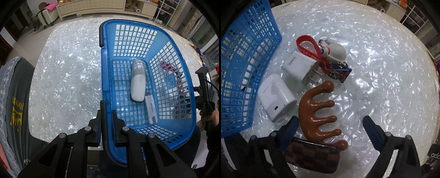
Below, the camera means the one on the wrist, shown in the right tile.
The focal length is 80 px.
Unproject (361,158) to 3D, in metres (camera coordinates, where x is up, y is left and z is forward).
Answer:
(-0.153, -0.071, 0.143)

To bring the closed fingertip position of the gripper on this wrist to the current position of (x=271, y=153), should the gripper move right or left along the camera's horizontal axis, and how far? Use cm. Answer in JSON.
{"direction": "left", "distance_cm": 4.7}

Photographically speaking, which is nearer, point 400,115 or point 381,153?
point 381,153

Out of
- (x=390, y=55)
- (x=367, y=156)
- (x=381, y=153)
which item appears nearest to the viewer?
(x=381, y=153)

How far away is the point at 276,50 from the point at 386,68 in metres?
0.307

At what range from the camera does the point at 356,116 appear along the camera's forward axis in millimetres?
160

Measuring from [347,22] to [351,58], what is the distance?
0.487ft

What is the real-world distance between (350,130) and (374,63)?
0.536ft

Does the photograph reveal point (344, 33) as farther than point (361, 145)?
Yes

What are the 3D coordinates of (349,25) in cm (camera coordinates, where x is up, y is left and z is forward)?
(21.1, -5.7, 19.7)

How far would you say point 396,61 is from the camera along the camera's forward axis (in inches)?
7.03

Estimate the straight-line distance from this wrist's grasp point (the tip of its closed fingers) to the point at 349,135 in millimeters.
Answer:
67

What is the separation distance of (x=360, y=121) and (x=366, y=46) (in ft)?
0.609

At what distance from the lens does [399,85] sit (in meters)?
0.169

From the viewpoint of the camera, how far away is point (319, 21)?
20.1 centimetres

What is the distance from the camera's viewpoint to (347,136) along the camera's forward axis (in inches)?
6.05

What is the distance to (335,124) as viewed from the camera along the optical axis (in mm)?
157

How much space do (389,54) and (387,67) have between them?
0.050 metres

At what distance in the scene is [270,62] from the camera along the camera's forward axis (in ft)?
0.587

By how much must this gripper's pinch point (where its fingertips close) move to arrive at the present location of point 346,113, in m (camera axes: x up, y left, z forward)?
(-0.004, -0.028, 0.032)

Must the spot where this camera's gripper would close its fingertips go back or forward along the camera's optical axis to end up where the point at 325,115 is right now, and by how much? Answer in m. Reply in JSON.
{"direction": "forward", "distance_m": 0.030}

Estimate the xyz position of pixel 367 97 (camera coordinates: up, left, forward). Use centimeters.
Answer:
(-1.0, -7.6, 16.6)

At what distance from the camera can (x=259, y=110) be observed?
159 millimetres

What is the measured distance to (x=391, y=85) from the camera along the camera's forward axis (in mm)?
169

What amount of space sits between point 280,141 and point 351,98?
143 millimetres

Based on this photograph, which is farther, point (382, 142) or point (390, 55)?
point (390, 55)

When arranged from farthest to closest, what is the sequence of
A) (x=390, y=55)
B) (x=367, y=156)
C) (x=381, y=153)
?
(x=390, y=55), (x=367, y=156), (x=381, y=153)
